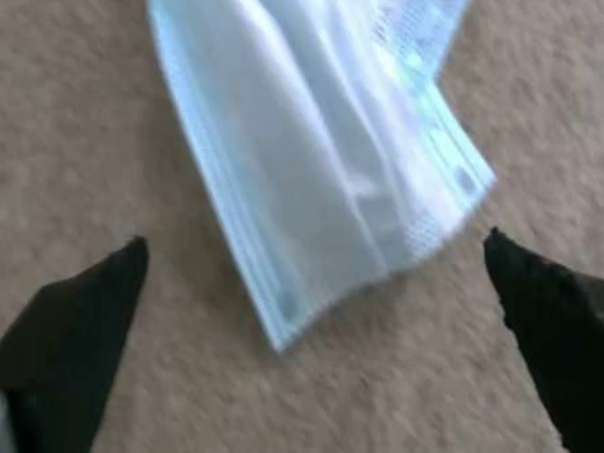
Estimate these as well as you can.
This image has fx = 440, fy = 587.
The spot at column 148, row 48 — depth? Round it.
The camera is 12 cm from the spot at column 148, row 48.
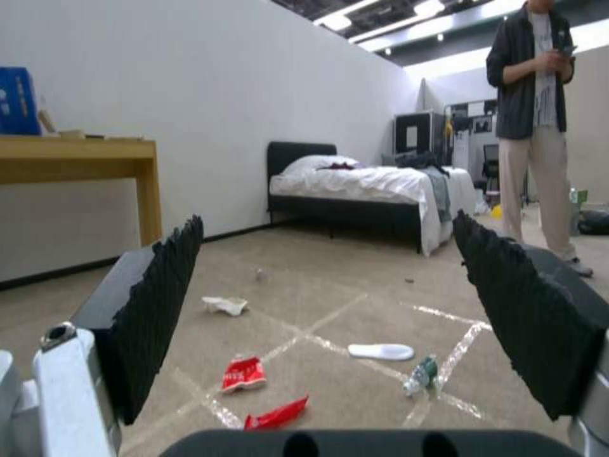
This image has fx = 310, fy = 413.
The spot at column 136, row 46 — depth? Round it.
The camera is 271 cm from the spot at column 136, row 46.
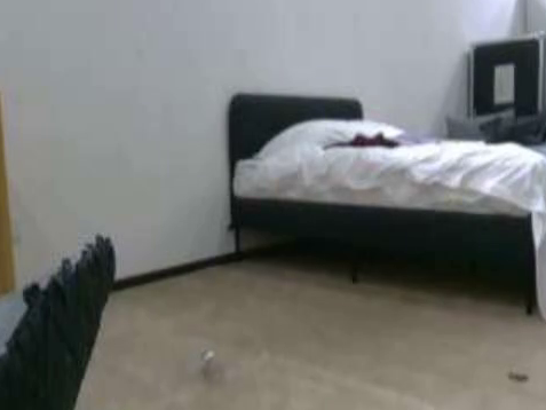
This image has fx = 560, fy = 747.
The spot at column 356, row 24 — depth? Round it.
The camera is 464 cm from the spot at column 356, row 24.
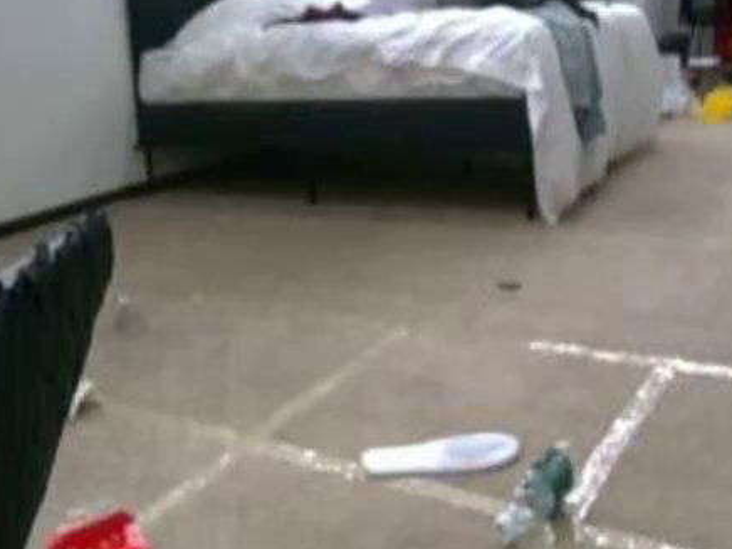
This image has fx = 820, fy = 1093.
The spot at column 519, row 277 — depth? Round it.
The camera is 229 cm from the spot at column 519, row 277.
